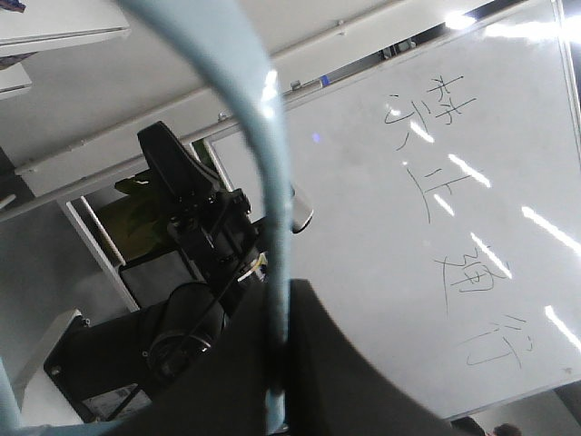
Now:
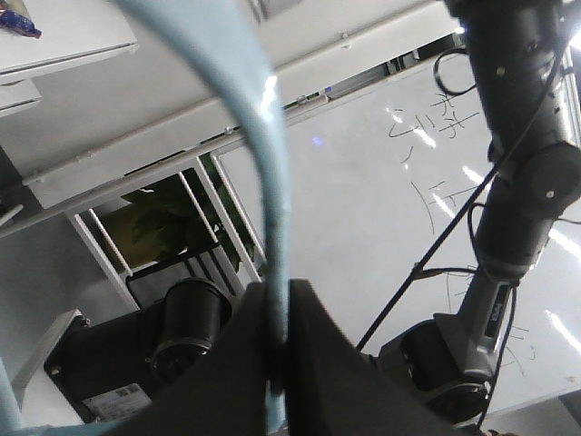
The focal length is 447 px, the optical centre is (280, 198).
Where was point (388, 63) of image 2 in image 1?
[384, 49]
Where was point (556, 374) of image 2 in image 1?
[553, 365]
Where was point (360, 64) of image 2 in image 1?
[356, 52]
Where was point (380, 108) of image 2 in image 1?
[376, 94]
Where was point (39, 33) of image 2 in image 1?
[23, 7]
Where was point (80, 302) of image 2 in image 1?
[75, 295]
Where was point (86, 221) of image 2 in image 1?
[79, 210]
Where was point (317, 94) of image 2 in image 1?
[312, 81]
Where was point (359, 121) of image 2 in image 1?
[354, 107]
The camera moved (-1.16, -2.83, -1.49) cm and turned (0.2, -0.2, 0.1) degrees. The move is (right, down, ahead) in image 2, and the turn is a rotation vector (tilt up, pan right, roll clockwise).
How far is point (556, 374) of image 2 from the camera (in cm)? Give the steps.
In image 1: (553, 365)
Lens distortion: small
With the camera's turn undone = (553, 365) rotated by (-0.2, 0.2, -0.1) degrees = (556, 367)
Disparity in y = 367 − 374 = -7 px, too small to triangulate
Depth ≈ 132.7 cm
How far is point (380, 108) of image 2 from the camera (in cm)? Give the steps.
In image 1: (376, 94)
Lens distortion: small
With the camera's turn undone = (376, 94) rotated by (-0.2, 0.2, -0.1) degrees = (377, 95)
Disparity in y = 95 − 108 = -13 px
Pixels from centre = 95 − 198 = -103 px
Depth = (focal length × move down − pixels from centre × move ahead) ÷ disparity = (447 × (-2.83) − (-103) × (-1.49)) ÷ (-13) = (-1265.01 − 153.47) ÷ (-13) = -1418.48 ÷ (-13) = 109.1 cm
